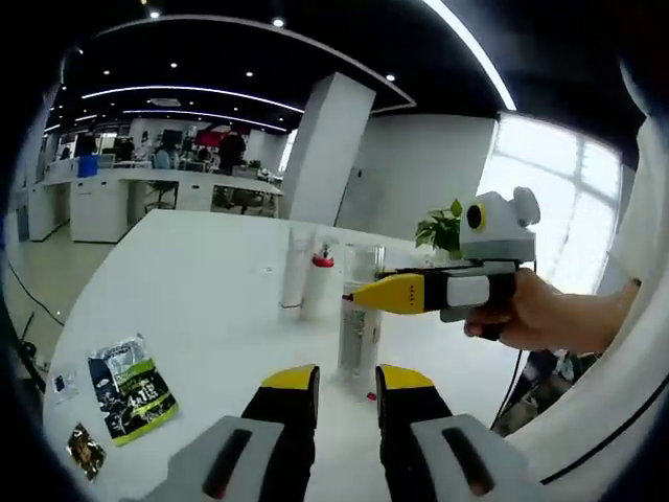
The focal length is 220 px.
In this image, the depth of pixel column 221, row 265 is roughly 0.5 metres.
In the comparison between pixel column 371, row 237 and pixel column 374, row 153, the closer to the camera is pixel column 371, row 237.
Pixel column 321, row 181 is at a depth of 2.7 metres.
